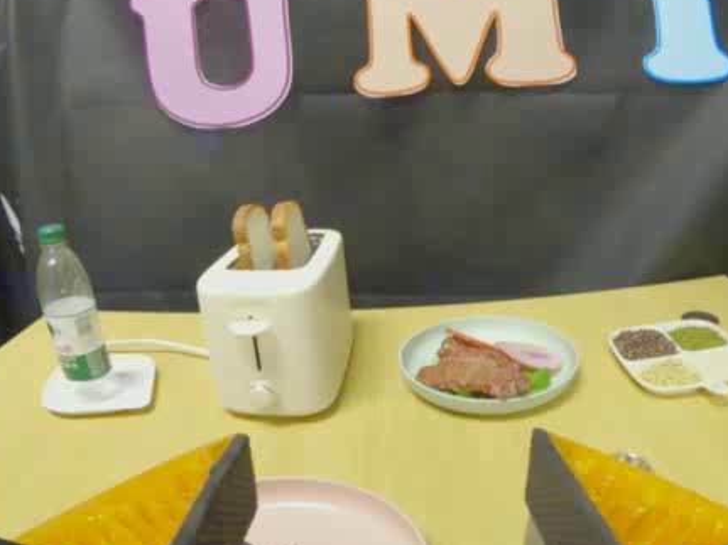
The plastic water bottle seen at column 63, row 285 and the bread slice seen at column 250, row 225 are 22.3 centimetres apart.
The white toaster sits 49.7 centimetres from the camera.
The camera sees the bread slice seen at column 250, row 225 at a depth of 57.6 centimetres.
